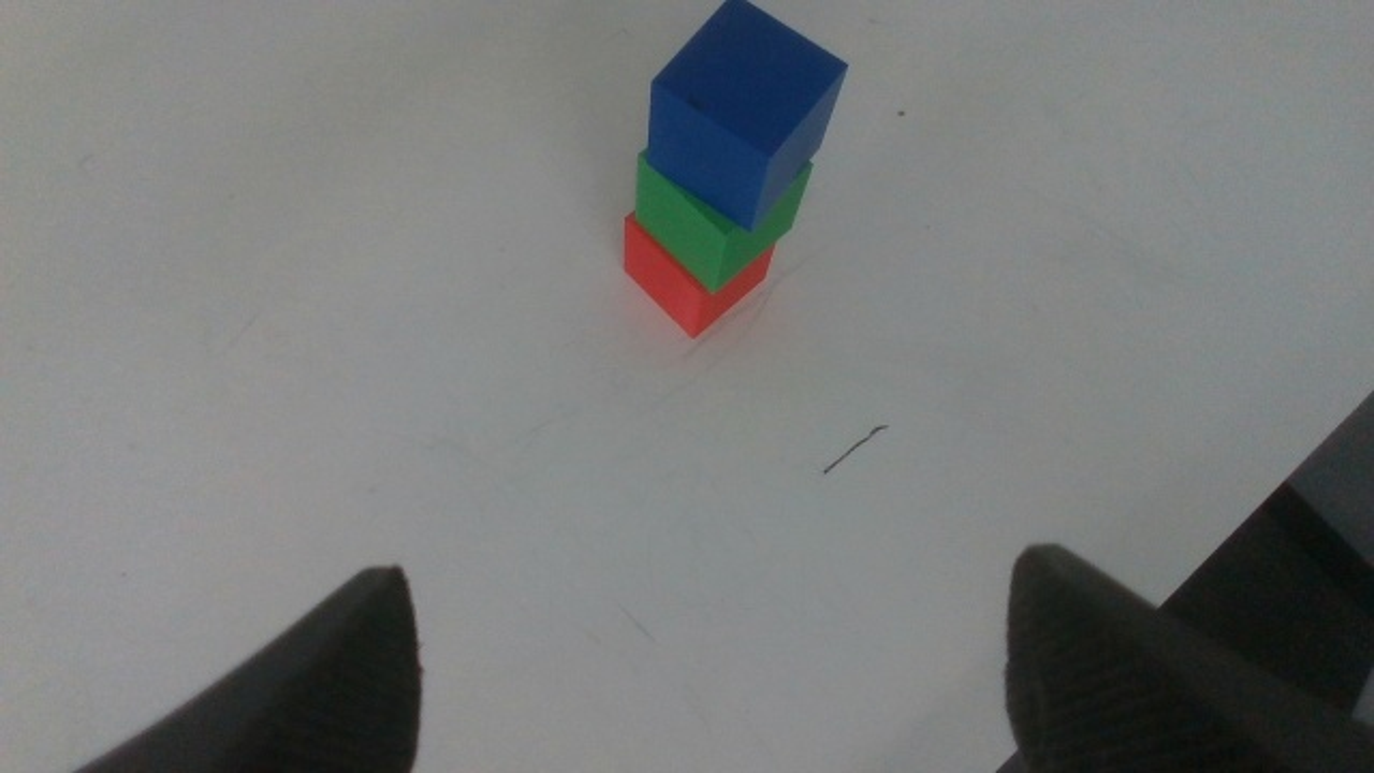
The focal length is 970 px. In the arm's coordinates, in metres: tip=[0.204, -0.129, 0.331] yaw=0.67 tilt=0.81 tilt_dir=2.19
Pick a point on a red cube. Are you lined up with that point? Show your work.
Red cube: pixel (683, 284)
Spot straight below the gripper: (682, 766)
Error right in the image ≈ 0.005 m
Error up in the image ≈ 0.184 m
Image right, in the arm's axes = (cos(yaw), sin(yaw)) = (cos(0.67), sin(0.67)) = (0.784, 0.621)
Image up, in the arm's axes = (-sin(yaw), cos(yaw)) = (-0.621, 0.784)
Move = error right × image right + error up × image up = 0.005 × (0.784, 0.621) + 0.184 × (-0.621, 0.784) = (-0.110, 0.147) m
New position = tip + move = (0.204, -0.129) + (-0.110, 0.147) = (0.094, 0.018) m
Distance to move = √((-0.110)² + 0.147²) = 0.184 m
Lined up (within 0.02 m)? 0.184 ≥ 0.02, so no
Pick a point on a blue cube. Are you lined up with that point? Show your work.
Blue cube: pixel (746, 112)
Spot straight below the gripper: (682, 766)
Error right in the image ≈ 0.024 m
Error up in the image ≈ 0.196 m
Image right, in the arm's axes = (cos(yaw), sin(yaw)) = (cos(0.67), sin(0.67)) = (0.784, 0.621)
Image up, in the arm's axes = (-sin(yaw), cos(yaw)) = (-0.621, 0.784)
Move = error right × image right + error up × image up = 0.024 × (0.784, 0.621) + 0.196 × (-0.621, 0.784) = (-0.103, 0.169) m
New position = tip + move = (0.204, -0.129) + (-0.103, 0.169) = (0.101, 0.040) m
Distance to move = √((-0.103)² + 0.169²) = 0.198 m
Lined up (within 0.02 m)? 0.198 ≥ 0.02, so no
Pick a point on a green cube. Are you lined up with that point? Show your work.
Green cube: pixel (715, 222)
Spot straight below the gripper: (682, 766)
Error right in the image ≈ 0.016 m
Error up in the image ≈ 0.178 m
Image right, in the arm's axes = (cos(yaw), sin(yaw)) = (cos(0.67), sin(0.67)) = (0.784, 0.621)
Image up, in the arm's axes = (-sin(yaw), cos(yaw)) = (-0.621, 0.784)
Move = error right × image right + error up × image up = 0.016 × (0.784, 0.621) + 0.178 × (-0.621, 0.784) = (-0.098, 0.149) m
New position = tip + move = (0.204, -0.129) + (-0.098, 0.149) = (0.106, 0.020) m
Distance to move = √((-0.098)² + 0.149²) = 0.178 m
Lined up (within 0.02 m)? 0.178 ≥ 0.02, so no
